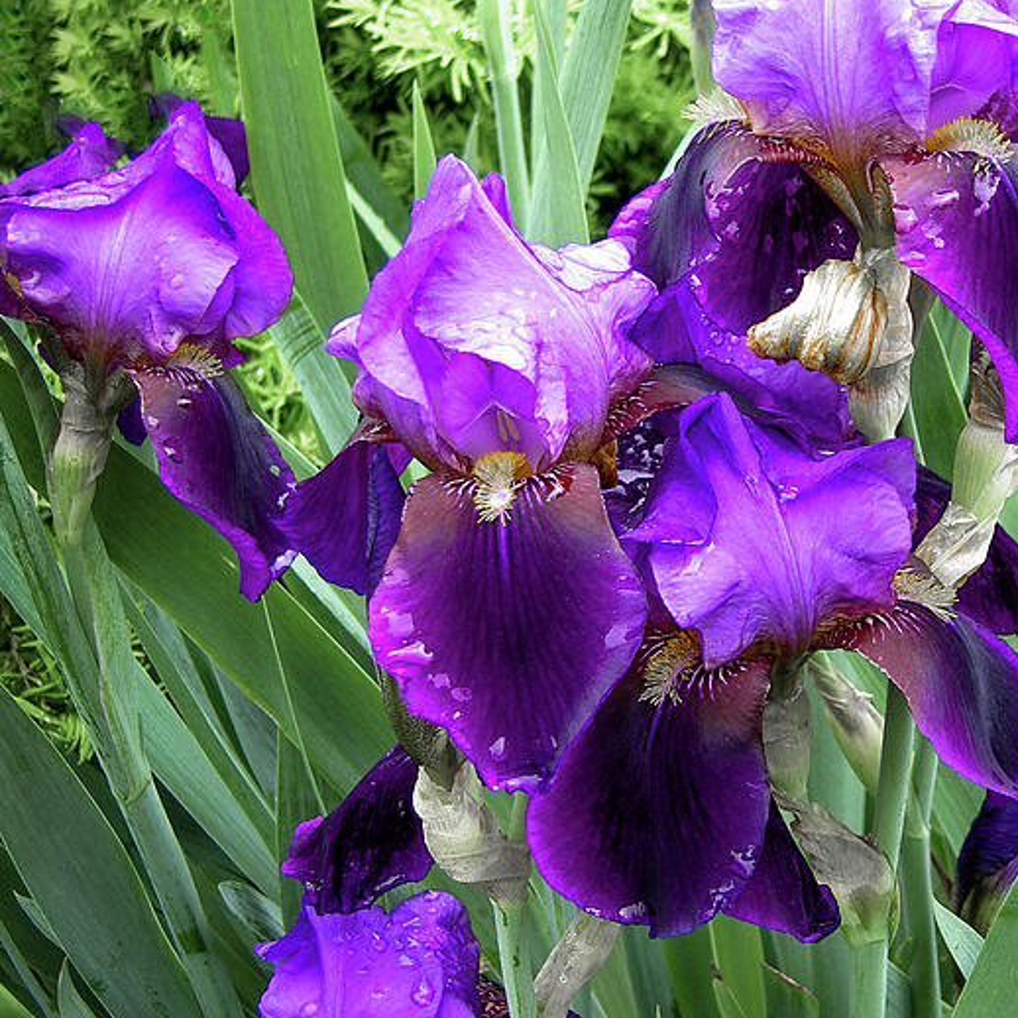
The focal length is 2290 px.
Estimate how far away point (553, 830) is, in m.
0.375
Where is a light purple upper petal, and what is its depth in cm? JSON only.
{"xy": [891, 12], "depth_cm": 37.1}
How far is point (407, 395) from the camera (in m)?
0.374
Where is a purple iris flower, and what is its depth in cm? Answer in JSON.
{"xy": [496, 476], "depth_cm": 38.2}
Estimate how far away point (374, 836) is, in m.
0.435
